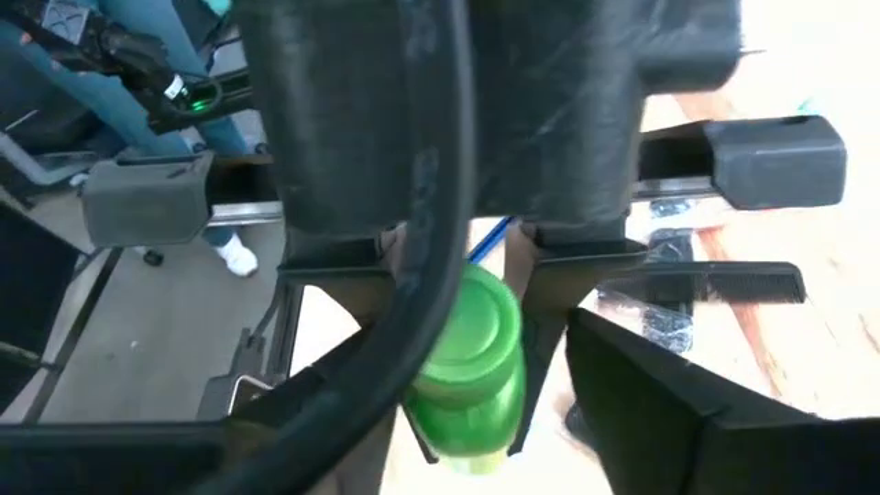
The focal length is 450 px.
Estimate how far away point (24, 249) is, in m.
1.70
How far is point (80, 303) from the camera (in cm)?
178.8
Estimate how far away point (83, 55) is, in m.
0.55
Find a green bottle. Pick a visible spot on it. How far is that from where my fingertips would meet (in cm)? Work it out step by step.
Where the fingertips would meet: pixel (490, 323), depth ≈ 10.9 cm
Green bottle: pixel (465, 398), depth ≈ 8.5 cm
Ahead = object depth − fingertip depth = 8.5 − 10.9 = -2.4 cm
Right of the fingertips ≈ -0.7 cm
Down from the fingertips ≈ 1.0 cm
Distance = √(ahead² + right² + down²) = √((-2.4)² + (-0.7)² + 1.0²) = 2.7 cm
